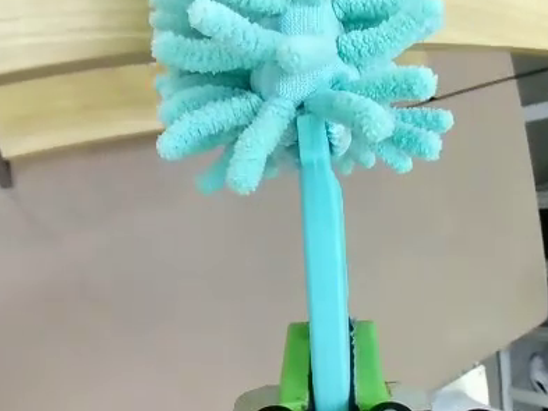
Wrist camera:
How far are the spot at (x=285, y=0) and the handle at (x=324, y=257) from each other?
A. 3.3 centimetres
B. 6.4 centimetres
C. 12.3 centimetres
B. 6.4 centimetres
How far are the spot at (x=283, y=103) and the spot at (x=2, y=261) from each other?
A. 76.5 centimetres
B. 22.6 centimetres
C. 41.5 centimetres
C. 41.5 centimetres
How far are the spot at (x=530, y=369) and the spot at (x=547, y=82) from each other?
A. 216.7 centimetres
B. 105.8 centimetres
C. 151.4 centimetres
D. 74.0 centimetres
C. 151.4 centimetres
